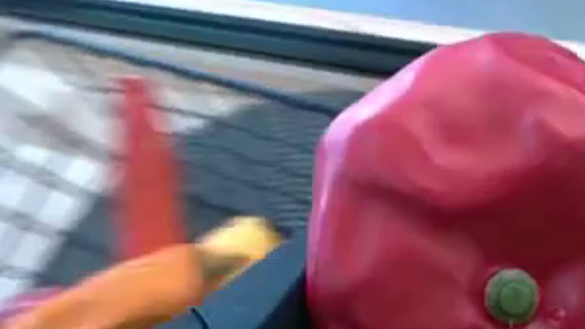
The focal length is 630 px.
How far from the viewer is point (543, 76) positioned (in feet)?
0.252

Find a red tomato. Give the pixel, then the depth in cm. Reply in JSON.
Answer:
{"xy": [502, 259], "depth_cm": 7.4}

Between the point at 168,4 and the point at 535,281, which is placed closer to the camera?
the point at 535,281

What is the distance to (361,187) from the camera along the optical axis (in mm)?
79

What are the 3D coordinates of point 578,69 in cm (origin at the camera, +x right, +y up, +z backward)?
(3.9, 1.3, -8.0)

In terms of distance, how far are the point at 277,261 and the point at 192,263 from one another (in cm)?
21.1

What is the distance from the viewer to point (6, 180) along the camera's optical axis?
0.479 meters

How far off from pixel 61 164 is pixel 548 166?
43.4 centimetres

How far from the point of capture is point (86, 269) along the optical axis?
0.420 m

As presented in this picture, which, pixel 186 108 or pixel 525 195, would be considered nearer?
pixel 525 195

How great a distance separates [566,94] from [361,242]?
0.032m

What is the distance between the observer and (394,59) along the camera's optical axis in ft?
1.274

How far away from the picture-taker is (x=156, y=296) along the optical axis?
28.7 centimetres

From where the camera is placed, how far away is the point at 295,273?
0.086m

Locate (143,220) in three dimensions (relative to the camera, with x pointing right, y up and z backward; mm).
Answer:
(-70, -28, -335)

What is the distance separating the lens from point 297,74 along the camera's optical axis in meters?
0.421

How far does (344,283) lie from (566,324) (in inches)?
1.09

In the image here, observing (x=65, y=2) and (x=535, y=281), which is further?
(x=65, y=2)
